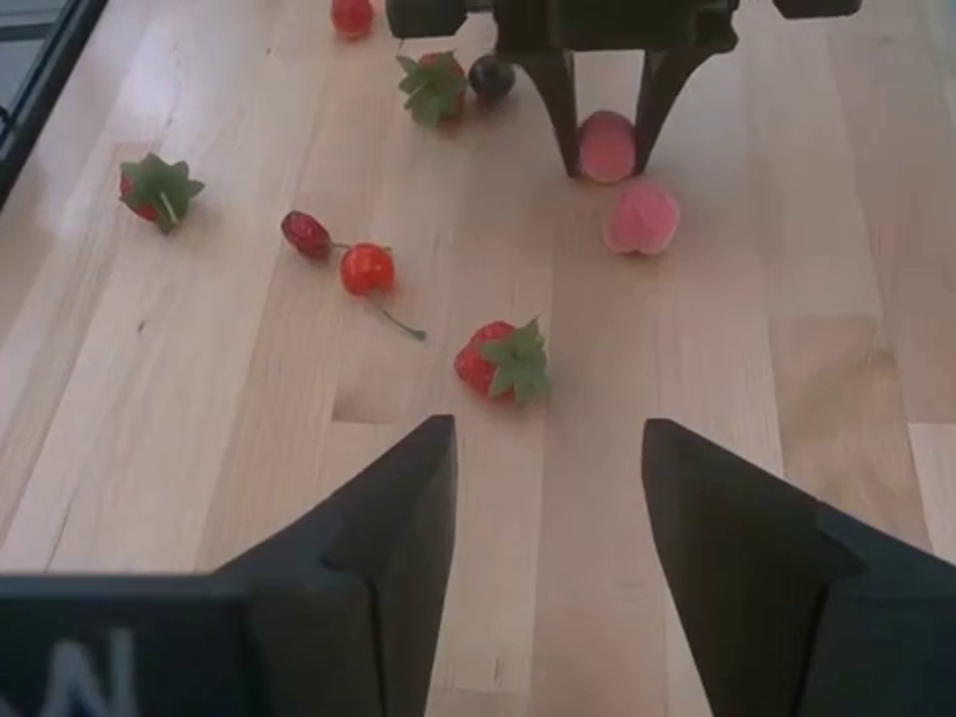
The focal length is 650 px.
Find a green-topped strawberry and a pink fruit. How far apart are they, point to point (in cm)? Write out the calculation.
Green-topped strawberry: at (158, 186), depth ~ 33.0 cm
Pink fruit: at (640, 228), depth ~ 28.3 cm
Offset across the image ~ 23.8 cm
Depth offset = 33.0 - 28.3 = 4.7 cm
Distance = sqrt(offset across the image**2 + depth offset**2) = sqrt(23.8**2 + 4.7**2) = 24.3 cm
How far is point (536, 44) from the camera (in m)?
0.263
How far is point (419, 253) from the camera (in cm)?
31.7
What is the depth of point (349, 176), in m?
0.347
